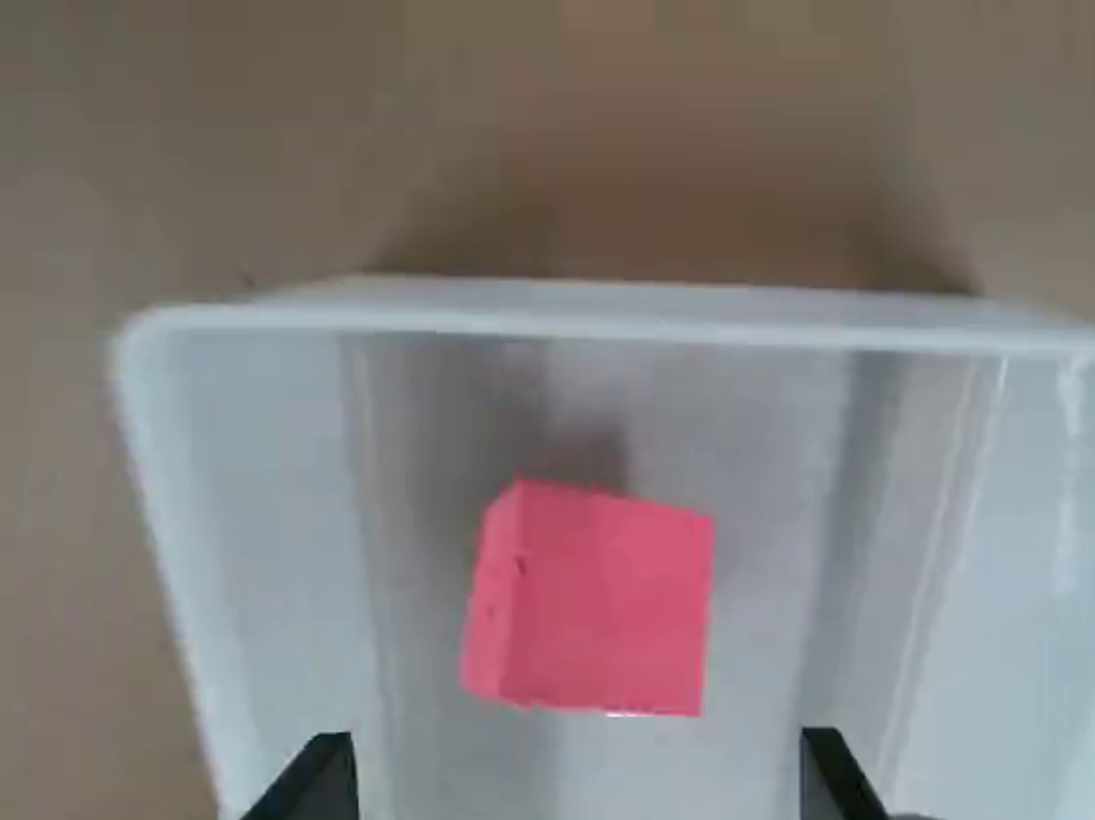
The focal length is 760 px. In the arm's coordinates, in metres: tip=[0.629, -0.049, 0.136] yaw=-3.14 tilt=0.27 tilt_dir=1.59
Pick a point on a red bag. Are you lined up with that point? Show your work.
Red bag: pixel (587, 602)
Where the gripper would land: (596, 556)
Error right in the image: about -0.002 m
Error up in the image: about -0.011 m
Image right, in the arm's axes = (cos(yaw), sin(yaw)) = (cos(-3.14), sin(-3.14)) = (-1.000, -0.002)
Image up, in the arm's axes = (-sin(yaw), cos(yaw)) = (0.002, -1.000)
Move = error right * image right + error up * image up = -0.002 * (-1.000, -0.002) + (-0.011) * (0.002, -1.000) = (0.002, 0.011) m
New position = tip + move = (0.629, -0.049) + (0.002, 0.011) = (0.631, -0.038) m
Length of the move = sqrt(0.002^2 + 0.011^2) = 0.011 m
Lined up (within 0.02 m)? 0.011 < 0.02, so yes
